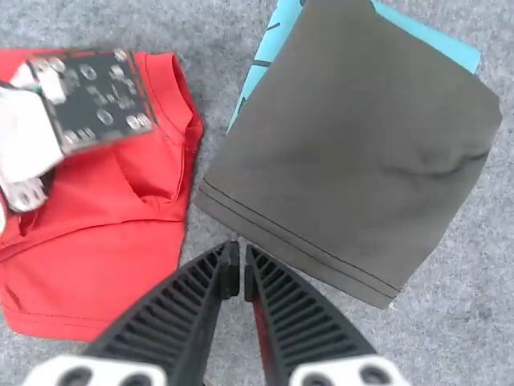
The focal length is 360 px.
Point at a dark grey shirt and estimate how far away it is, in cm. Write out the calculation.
Position in the image: (352, 152)
Edges: (242, 89), (466, 197)
Size in the image = √((466 − 242)² + (197 − 89)²) = 249 px
Actual size ≈ 16.9 cm
Distance = focal length × actual size / size in the image = 360 × 16.9 / 249 = 24.4 cm
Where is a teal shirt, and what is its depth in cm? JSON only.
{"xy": [277, 31], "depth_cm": 24.6}
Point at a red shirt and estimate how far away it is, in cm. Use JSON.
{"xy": [96, 233], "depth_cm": 26.2}
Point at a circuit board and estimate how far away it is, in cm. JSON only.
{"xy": [88, 97], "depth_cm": 15.1}
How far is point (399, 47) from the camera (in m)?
0.239
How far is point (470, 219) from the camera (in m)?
0.319
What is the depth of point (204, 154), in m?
0.279
